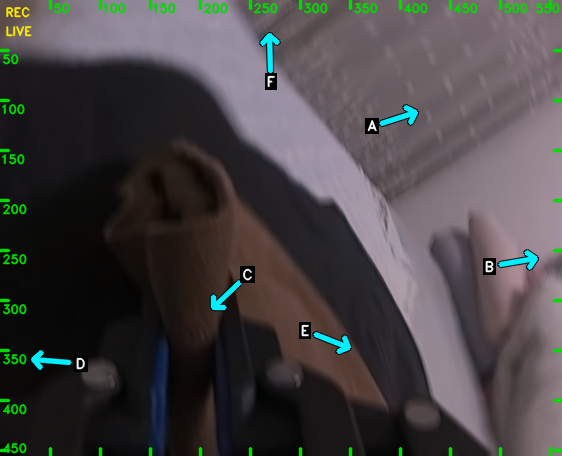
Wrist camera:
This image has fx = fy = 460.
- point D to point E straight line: 0.2 m
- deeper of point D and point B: point B
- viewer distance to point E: 0.3 m
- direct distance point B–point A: 1.0 m
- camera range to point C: 0.1 m
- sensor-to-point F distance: 1.8 m
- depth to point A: 2.3 m
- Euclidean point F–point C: 1.9 m
